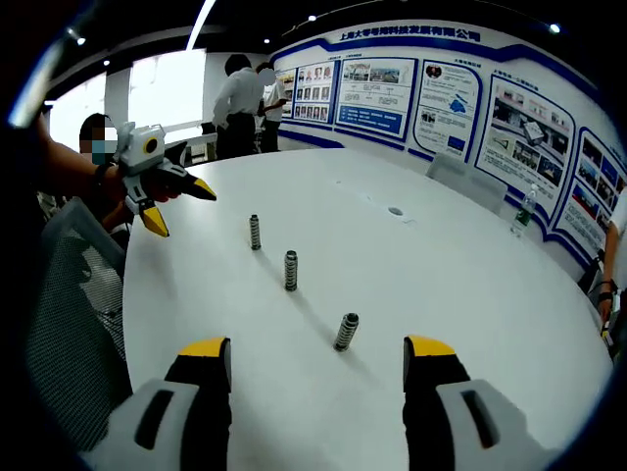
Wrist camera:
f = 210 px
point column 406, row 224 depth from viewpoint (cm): 44.8
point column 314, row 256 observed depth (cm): 32.4
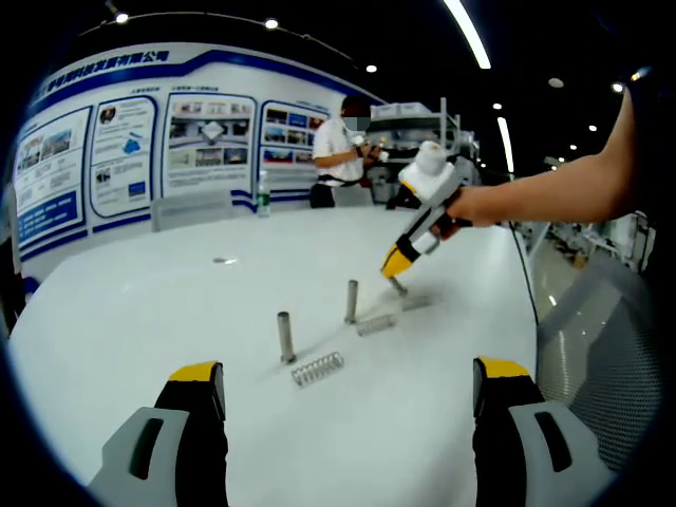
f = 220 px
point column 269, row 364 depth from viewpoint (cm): 20.0
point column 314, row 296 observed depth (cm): 34.3
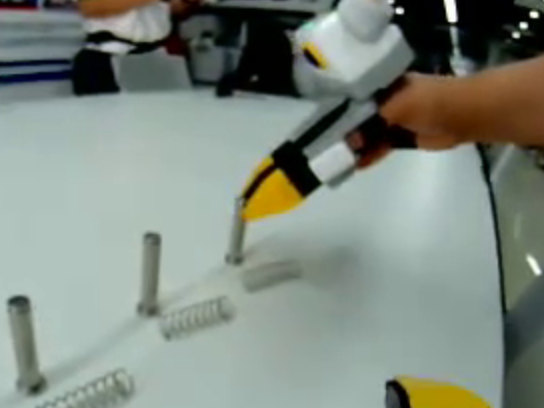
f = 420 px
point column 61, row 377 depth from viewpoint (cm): 19.6
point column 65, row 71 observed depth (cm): 228.4
